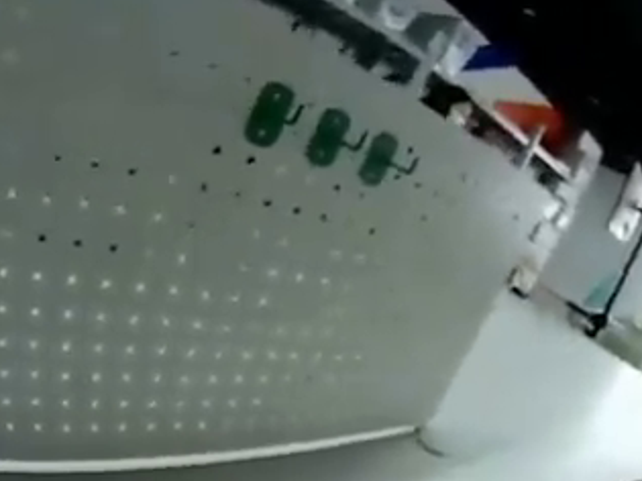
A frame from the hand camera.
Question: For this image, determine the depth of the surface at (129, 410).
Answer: I'd say 0.314 m.

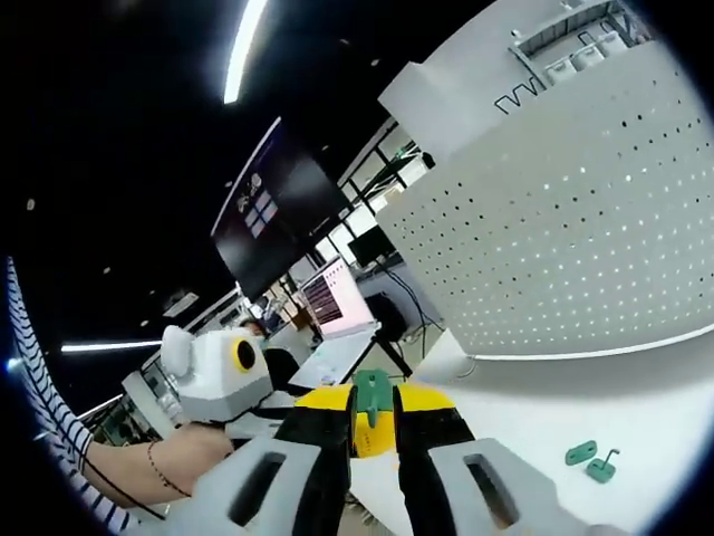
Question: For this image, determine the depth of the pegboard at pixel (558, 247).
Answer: I'd say 0.222 m.

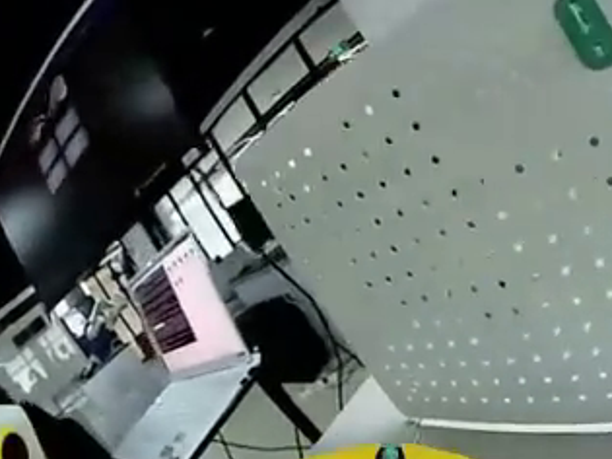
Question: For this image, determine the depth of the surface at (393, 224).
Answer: I'd say 0.317 m.

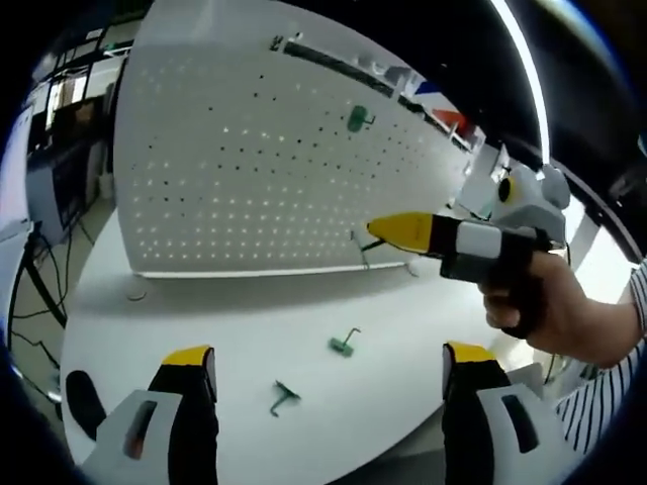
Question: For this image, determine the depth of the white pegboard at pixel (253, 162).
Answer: I'd say 0.268 m.

